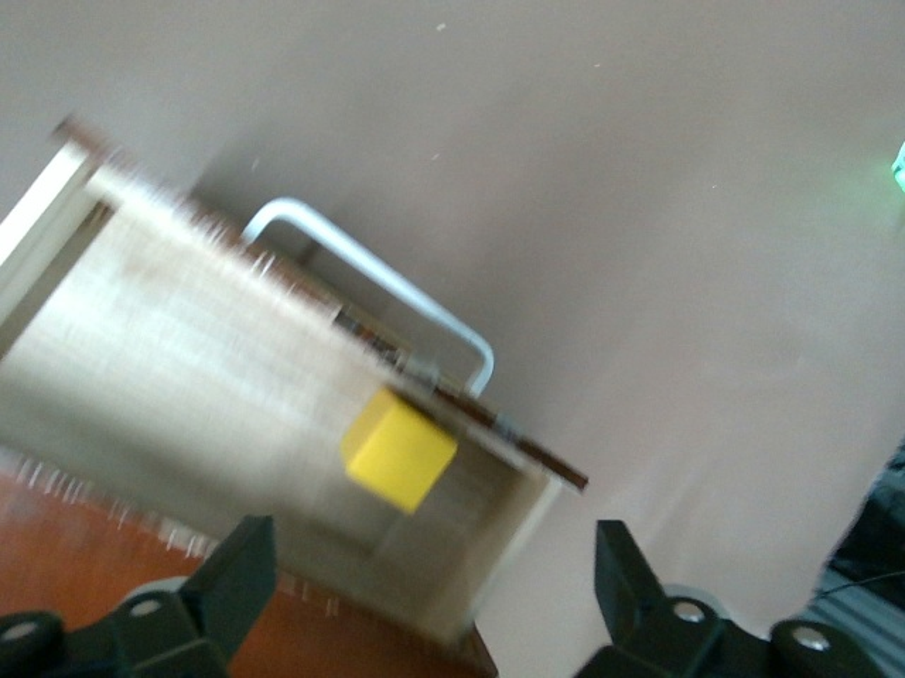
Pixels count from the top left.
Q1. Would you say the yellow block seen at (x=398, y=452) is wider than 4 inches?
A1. no

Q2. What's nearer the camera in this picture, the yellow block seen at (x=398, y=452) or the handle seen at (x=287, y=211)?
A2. the yellow block

